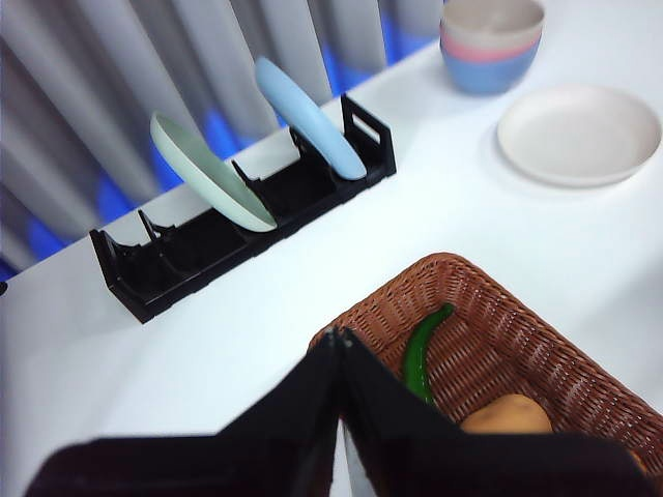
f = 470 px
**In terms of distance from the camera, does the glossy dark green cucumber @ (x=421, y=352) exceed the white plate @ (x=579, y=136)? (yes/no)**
No.

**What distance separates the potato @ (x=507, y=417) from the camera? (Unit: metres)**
About 0.382 m from the camera.

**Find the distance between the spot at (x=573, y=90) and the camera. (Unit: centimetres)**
It's about 68.8 cm away.

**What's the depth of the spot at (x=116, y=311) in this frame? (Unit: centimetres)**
It's 62.2 cm away.

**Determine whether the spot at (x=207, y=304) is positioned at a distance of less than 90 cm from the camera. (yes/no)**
Yes.

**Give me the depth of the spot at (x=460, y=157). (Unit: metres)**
Looks like 0.673 m.

